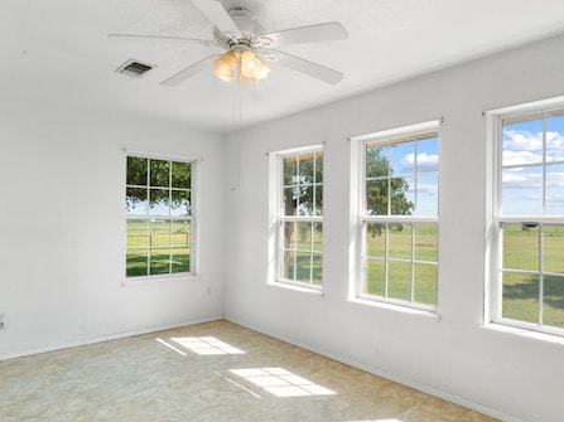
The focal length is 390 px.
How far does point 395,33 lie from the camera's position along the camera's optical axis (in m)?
2.44

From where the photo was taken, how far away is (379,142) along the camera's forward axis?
12.1ft

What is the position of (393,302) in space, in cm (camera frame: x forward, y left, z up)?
(346, -104, -85)

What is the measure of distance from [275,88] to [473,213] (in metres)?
2.06

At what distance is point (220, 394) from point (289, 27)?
2783mm

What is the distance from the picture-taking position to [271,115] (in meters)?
4.56

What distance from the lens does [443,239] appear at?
2.96m

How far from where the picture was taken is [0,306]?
4.14 m

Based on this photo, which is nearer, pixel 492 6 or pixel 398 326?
pixel 492 6

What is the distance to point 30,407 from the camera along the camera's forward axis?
3.06 m

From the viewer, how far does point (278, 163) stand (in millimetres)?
4883

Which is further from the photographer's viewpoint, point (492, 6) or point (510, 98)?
point (510, 98)

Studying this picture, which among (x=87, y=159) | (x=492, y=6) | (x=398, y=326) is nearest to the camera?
(x=492, y=6)

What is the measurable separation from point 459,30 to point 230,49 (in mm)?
1439

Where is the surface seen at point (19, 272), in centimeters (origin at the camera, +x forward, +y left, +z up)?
(424, 266, -64)

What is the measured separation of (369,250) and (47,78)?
325 centimetres

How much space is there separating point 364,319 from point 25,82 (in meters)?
3.73

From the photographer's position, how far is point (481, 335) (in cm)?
269

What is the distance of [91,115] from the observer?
464cm

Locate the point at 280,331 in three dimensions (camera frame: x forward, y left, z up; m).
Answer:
(4.57, 0.00, -1.44)

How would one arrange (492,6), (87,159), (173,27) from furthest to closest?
(87,159)
(173,27)
(492,6)

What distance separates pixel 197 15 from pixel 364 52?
45.3 inches

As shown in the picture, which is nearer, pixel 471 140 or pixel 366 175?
pixel 471 140
